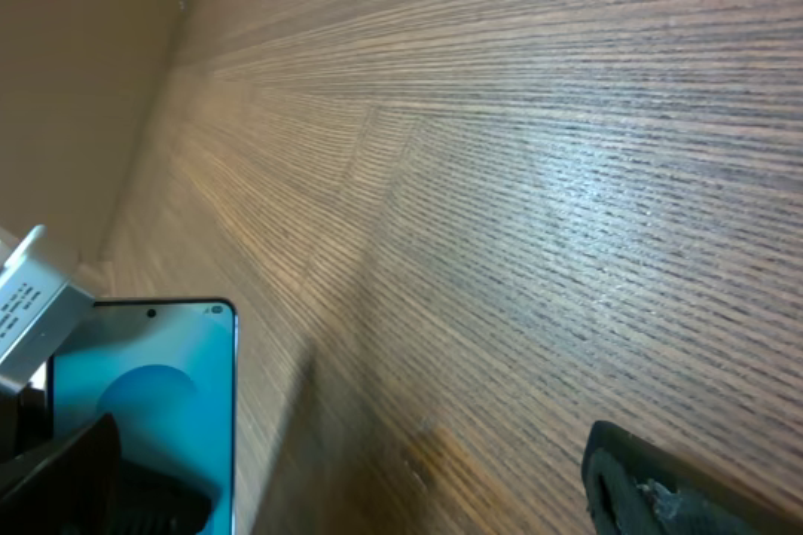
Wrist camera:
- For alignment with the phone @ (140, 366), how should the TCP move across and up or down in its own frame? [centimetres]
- left: 7.7 cm and down: 3.4 cm
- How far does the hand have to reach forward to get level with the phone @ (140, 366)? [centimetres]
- 7.0 cm
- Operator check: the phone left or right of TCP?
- left
